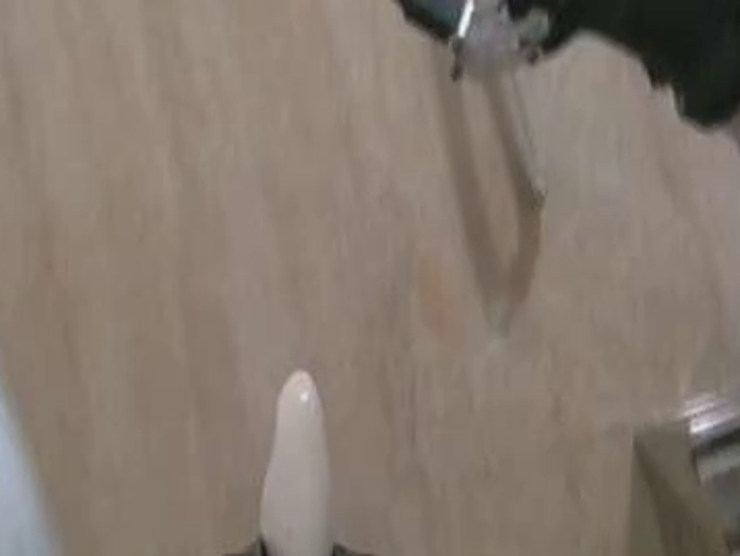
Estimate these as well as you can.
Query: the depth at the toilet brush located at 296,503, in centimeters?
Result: approximately 18.1 cm
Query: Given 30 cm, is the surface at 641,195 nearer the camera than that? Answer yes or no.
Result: no
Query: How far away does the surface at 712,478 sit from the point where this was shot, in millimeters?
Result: approximately 461 mm
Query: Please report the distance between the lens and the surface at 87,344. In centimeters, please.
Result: approximately 56.5 cm
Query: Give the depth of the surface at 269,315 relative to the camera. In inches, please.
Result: approximately 22.3 in
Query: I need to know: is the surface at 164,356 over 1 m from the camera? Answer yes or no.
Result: no
